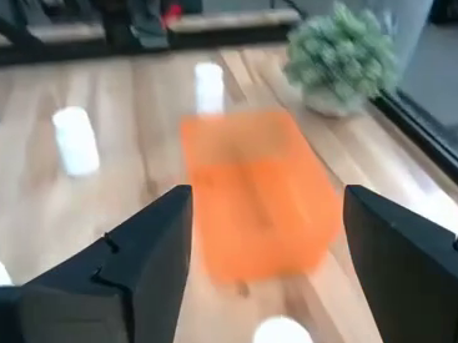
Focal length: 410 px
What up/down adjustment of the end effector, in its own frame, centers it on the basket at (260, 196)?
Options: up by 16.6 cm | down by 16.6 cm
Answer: down by 16.6 cm
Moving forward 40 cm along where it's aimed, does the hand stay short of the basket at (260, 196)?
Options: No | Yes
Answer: No
